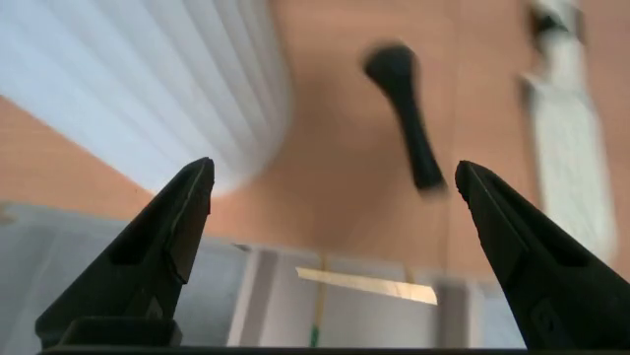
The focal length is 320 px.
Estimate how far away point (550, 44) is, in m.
0.28
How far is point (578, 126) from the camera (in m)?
0.25
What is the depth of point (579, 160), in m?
0.25
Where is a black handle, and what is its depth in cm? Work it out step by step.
Position in the image: (390, 63)
Edge pixels: (382, 46), (444, 186)
Size in the image = sqrt((444 - 382)^2 + (186 - 46)^2) = 153 px
Physical size: about 13.9 cm
Distance from the camera = focal length * physical size / size in the image = 320 * 13.9 / 153 = 29.1 cm
